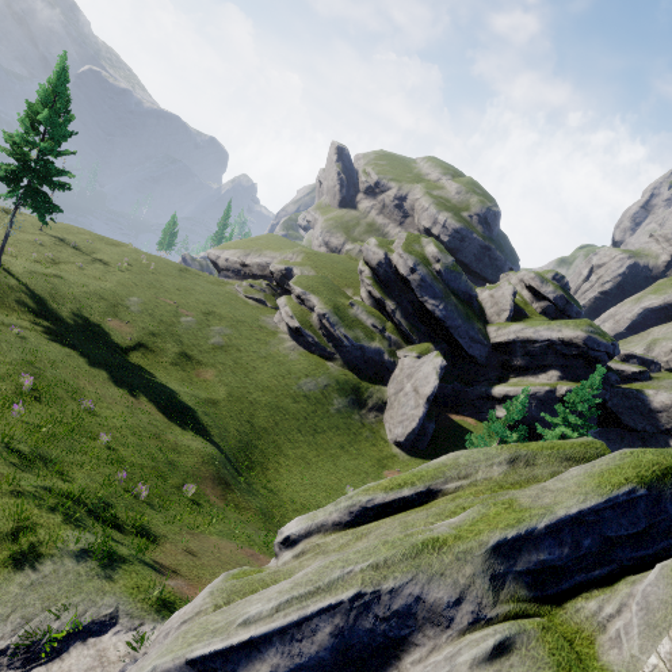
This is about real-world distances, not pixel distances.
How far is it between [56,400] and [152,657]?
19.2m

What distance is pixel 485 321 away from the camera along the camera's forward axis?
1857 inches

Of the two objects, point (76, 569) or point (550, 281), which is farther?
point (550, 281)

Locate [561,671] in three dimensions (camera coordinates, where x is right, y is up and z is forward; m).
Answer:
(2.86, -4.23, 5.38)

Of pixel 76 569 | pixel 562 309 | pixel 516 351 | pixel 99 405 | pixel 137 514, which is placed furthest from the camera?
pixel 562 309

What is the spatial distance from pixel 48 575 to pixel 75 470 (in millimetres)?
6602

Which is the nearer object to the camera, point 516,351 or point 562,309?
point 516,351

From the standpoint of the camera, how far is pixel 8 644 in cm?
992

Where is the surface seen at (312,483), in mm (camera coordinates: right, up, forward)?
(-1522, -10191, 30838)

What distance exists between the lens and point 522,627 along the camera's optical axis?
5784 millimetres

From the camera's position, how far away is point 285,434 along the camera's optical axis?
34644 mm

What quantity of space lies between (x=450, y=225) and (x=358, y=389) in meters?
35.5

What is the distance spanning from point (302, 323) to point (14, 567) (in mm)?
34933

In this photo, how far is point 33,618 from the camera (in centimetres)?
1038

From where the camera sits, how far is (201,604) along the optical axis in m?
7.84

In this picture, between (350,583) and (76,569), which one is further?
(76,569)

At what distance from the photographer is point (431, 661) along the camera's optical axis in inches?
235

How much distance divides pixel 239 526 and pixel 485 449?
1528 centimetres

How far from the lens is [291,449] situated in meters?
33.7

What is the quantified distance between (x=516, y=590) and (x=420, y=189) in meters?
73.4

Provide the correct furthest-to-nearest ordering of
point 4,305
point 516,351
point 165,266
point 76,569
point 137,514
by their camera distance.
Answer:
1. point 165,266
2. point 516,351
3. point 4,305
4. point 137,514
5. point 76,569

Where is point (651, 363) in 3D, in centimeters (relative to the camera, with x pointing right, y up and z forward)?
(3467, -302, 4491)

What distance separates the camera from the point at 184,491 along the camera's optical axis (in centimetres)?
2124
